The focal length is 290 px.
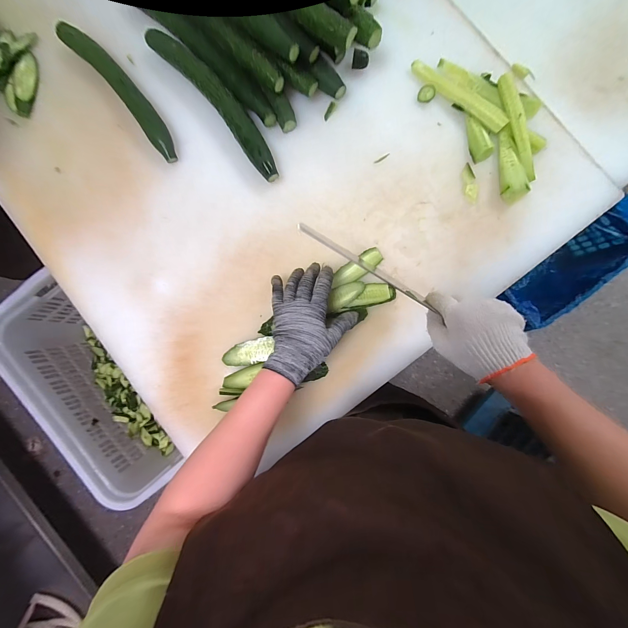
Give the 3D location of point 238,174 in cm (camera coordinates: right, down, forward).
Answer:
(-12.7, -23.4, 48.0)

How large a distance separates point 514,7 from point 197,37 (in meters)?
0.54

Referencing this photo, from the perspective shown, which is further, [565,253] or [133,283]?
[565,253]

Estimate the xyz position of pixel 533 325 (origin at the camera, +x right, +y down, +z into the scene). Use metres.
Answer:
(0.817, 0.043, 1.060)

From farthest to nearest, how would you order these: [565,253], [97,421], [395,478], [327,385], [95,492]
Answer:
[565,253] → [97,421] → [95,492] → [327,385] → [395,478]

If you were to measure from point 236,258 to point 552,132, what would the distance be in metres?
0.56

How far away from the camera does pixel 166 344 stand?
1.513 ft

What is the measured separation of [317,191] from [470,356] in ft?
1.12

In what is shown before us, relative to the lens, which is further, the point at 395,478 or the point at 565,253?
the point at 565,253

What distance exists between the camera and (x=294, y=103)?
0.47m

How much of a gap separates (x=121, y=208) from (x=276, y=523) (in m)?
0.53

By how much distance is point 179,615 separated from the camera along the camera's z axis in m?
0.15

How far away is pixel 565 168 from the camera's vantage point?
1.545ft

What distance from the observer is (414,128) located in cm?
47.7

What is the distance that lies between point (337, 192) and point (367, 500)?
0.43m

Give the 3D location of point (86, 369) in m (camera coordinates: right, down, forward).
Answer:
(-0.763, 0.187, 0.958)

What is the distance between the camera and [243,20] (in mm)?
406

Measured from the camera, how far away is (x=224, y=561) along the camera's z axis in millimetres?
170

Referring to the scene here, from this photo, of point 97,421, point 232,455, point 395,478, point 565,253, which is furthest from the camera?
point 565,253

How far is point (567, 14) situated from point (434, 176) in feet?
1.22

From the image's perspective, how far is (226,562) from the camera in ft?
0.55

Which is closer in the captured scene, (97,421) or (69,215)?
(69,215)

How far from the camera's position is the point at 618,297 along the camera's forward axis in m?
1.38
